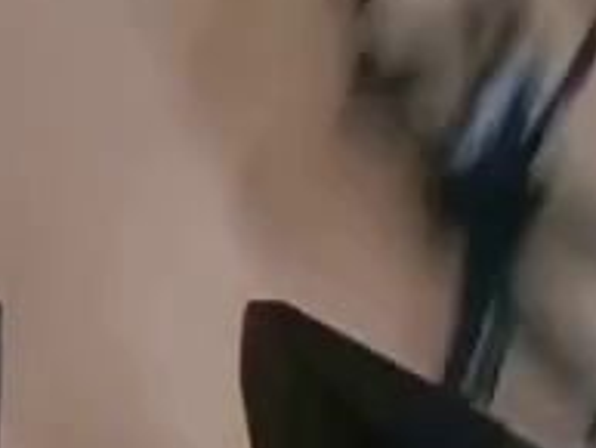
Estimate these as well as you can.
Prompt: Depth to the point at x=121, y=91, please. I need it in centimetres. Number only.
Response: 30.6

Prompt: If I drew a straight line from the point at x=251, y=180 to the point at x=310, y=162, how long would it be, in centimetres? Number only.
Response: 1.9

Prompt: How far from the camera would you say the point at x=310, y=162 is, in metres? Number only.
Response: 0.314

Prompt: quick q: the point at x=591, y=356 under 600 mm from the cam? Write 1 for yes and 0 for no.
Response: 1

